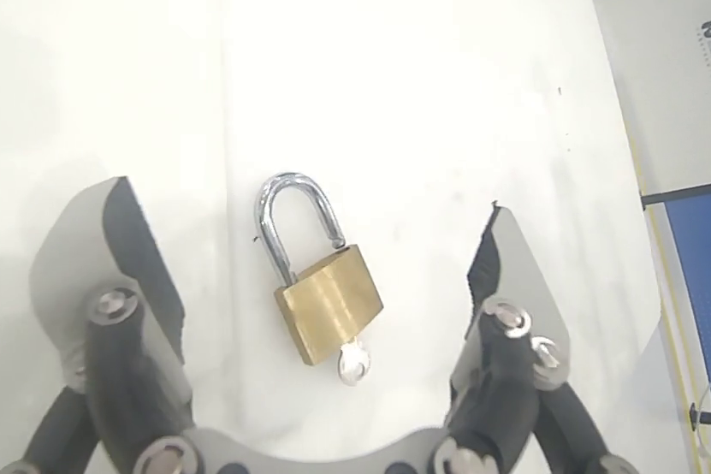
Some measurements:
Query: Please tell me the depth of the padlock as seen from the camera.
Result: 17.1 centimetres.
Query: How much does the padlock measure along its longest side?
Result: 9.6 centimetres.
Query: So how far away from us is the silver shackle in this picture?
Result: 18.1 centimetres.
